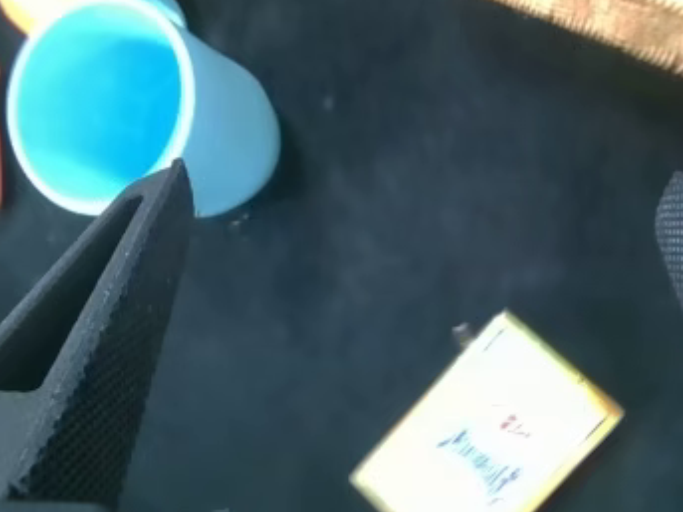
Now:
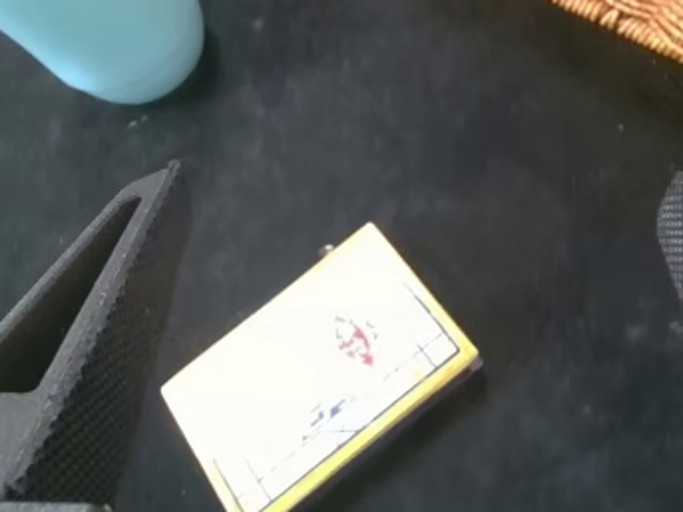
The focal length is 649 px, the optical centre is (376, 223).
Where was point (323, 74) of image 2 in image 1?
[409, 153]
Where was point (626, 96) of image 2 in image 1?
out of view
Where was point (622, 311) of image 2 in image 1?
out of view
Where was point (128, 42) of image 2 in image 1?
[231, 183]
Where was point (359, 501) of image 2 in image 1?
out of view
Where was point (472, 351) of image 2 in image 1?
[619, 414]
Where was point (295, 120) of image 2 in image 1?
[394, 205]
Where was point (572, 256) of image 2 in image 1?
[680, 308]
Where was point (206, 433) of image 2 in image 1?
[404, 510]
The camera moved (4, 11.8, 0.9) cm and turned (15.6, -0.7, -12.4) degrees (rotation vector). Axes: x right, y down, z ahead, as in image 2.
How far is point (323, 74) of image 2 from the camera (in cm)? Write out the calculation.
In image 1: (409, 153)
Lens distortion: small
Corrected for the turn = (409, 153) rotated by (-15.6, 0.7, 12.4) degrees = (412, 339)
Shift in y = 339 − 74 = 265 px
Pixels from centre = 339 − 223 = 116 px
Depth = (focal length × move down − pixels from centre × move ahead) / shift = (649 × 11.8 − 116 × 0.9) / 265 = (7658.2 − 104.4) / 265 = 7553.8 / 265 = 28.5 cm
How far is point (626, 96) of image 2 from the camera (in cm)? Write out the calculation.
In image 1: out of view, so can't triangulate
Depth ≈ 24.8 cm
